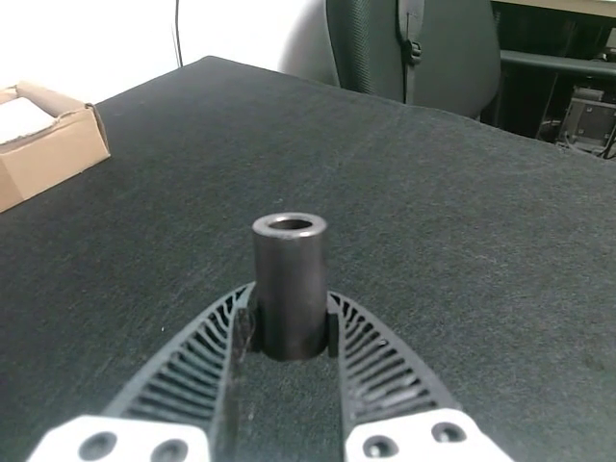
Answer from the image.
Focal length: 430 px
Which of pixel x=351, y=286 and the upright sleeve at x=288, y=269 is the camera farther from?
pixel x=351, y=286
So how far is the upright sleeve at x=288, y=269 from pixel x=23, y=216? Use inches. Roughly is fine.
roughly 13 inches
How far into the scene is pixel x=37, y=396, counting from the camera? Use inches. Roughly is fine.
roughly 9 inches
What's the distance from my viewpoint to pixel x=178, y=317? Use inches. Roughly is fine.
roughly 10 inches
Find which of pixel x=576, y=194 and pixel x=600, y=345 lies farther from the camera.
pixel x=576, y=194
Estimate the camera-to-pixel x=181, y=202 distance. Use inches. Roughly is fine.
roughly 14 inches
